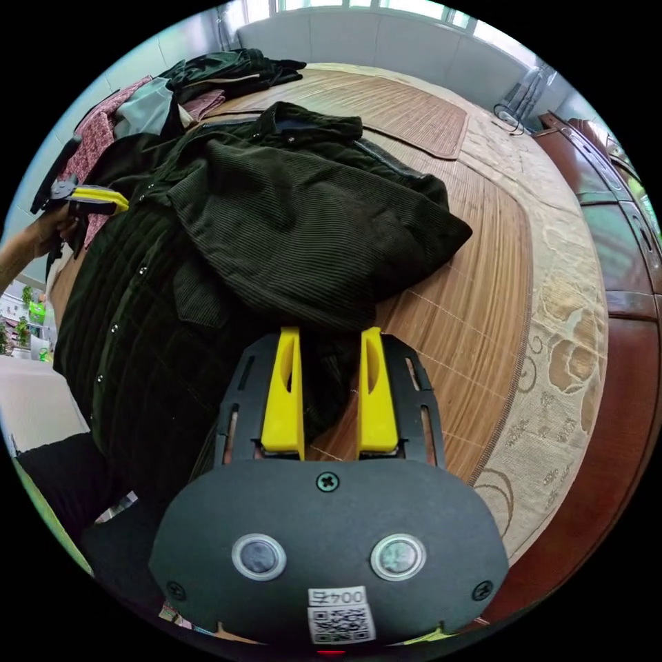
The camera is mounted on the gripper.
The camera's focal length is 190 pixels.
Point (x=167, y=302) lies at roughly 17.3 centimetres from the camera.
Point (x=349, y=207) lies at roughly 18.1 centimetres from the camera.
Point (x=321, y=431) lies at roughly 16.1 centimetres from the camera.
Point (x=498, y=279) lies at roughly 19.7 centimetres from the camera.
Point (x=219, y=476) lies at roughly 4.2 centimetres from the camera.
